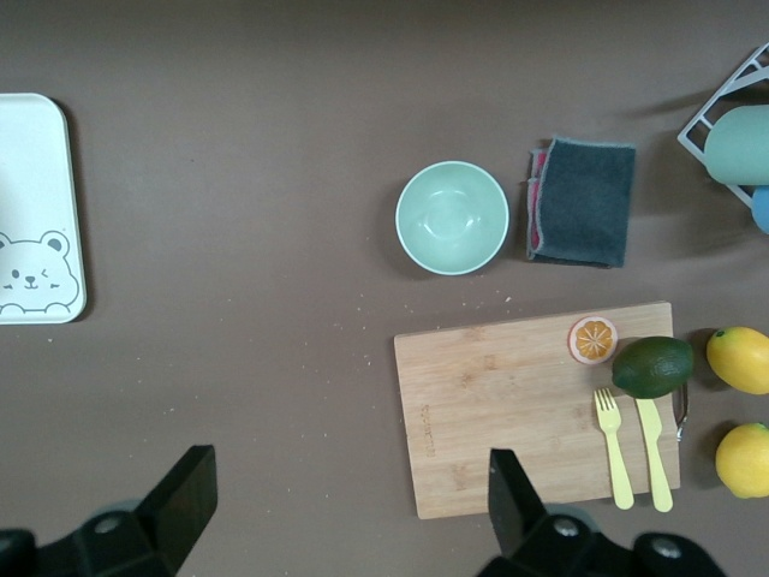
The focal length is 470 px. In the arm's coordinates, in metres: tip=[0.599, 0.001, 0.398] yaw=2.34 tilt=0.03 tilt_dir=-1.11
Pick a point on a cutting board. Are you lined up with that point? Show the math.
Cutting board: at (502, 385)
Going straight down, the gripper lands at: (385, 304)
Offset right in the image ≈ 0.139 m
Offset up in the image ≈ -0.097 m
Image right, in the arm's axes = (cos(yaw), sin(yaw)) = (cos(2.34), sin(2.34)) = (-0.696, 0.718)
Image up, in the arm's axes = (-sin(yaw), cos(yaw)) = (-0.718, -0.696)
Move = offset right × image right + offset up × image up = 0.139 × (-0.696, 0.718) + (-0.097) × (-0.718, -0.696) = (-0.027, 0.167) m
New position = tip + move = (0.599, 0.001) + (-0.027, 0.167) = (0.572, 0.168) m
Length of the move = √((-0.027)² + 0.167²) = 0.169 m
Lined up (within 0.02 m)? 0.169 ≥ 0.02, so no
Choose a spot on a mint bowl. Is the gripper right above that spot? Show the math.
Mint bowl: at (452, 213)
Going straight down, the gripper lands at: (385, 304)
Offset right in the image ≈ 0.079 m
Offset up in the image ≈ 0.106 m
Image right, in the arm's axes = (cos(yaw), sin(yaw)) = (cos(2.34), sin(2.34)) = (-0.696, 0.718)
Image up, in the arm's axes = (-sin(yaw), cos(yaw)) = (-0.718, -0.696)
Move = offset right × image right + offset up × image up = 0.079 × (-0.696, 0.718) + 0.106 × (-0.718, -0.696) = (-0.131, -0.017) m
New position = tip + move = (0.599, 0.001) + (-0.131, -0.017) = (0.468, -0.016) m
Length of the move = √((-0.131)² + (-0.017)²) = 0.132 m
Lined up (within 0.02 m)? 0.132 ≥ 0.02, so no
